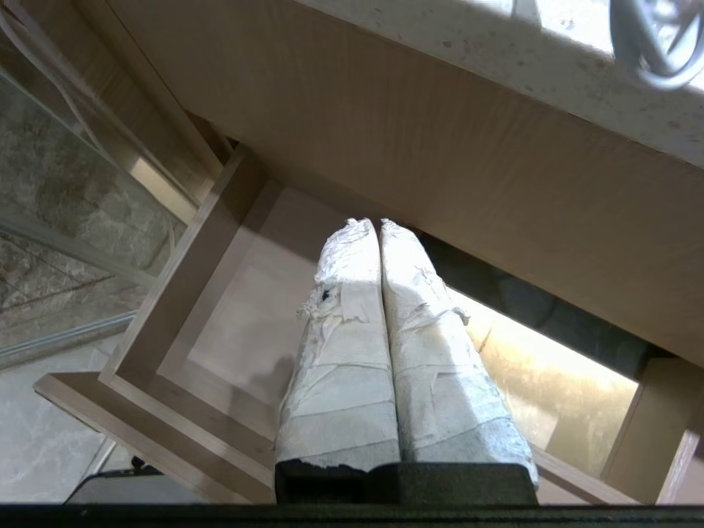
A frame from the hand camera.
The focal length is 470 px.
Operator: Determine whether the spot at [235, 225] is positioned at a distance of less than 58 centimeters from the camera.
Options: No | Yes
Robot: No
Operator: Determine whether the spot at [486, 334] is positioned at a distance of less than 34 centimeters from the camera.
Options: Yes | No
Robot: No
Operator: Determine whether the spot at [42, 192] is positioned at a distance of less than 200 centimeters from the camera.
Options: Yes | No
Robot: Yes
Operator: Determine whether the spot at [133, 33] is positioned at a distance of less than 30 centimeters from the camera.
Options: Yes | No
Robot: No
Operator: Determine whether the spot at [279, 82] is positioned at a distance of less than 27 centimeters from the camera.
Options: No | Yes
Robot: No
